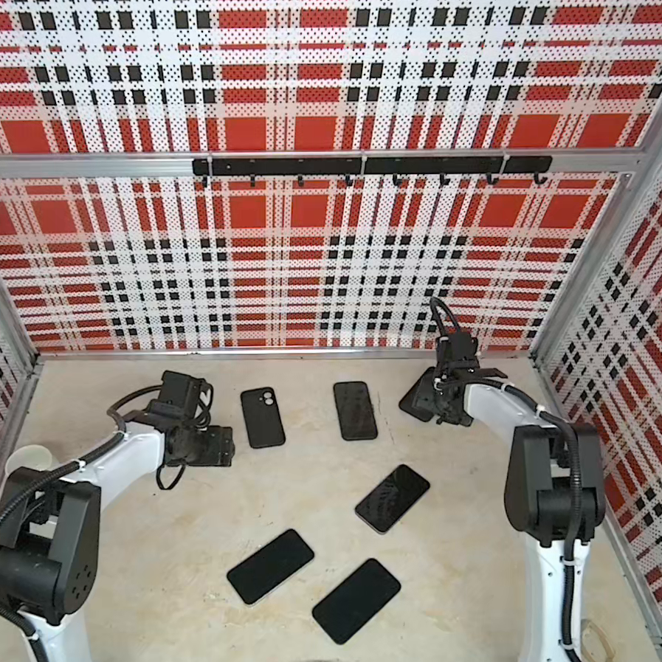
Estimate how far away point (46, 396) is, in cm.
116.9
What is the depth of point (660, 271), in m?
0.905
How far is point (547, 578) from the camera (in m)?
0.633
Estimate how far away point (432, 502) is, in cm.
99.8
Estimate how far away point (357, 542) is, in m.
0.948
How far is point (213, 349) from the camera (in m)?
1.283
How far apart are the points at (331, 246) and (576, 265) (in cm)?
49.3
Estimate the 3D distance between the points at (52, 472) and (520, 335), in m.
1.076
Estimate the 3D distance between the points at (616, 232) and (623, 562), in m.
0.597
